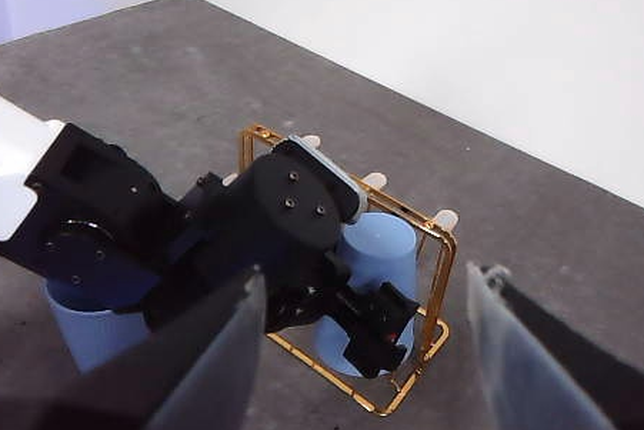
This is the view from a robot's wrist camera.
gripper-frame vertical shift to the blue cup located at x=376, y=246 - 0.12 meters down.
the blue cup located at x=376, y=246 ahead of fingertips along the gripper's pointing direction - 0.25 meters.
